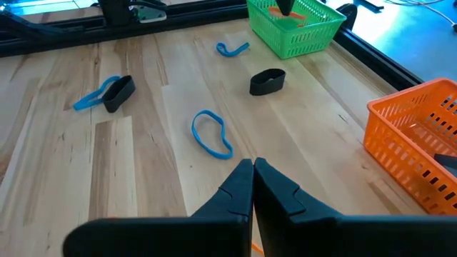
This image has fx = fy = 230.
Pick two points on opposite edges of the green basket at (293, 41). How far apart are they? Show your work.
Physical size ≈ 14.5 cm
Edges: (253, 29), (337, 29)
Size in pixels = 337 - 253 = 84 px
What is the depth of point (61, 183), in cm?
23.6
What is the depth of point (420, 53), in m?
1.930
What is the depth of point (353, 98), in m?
0.315
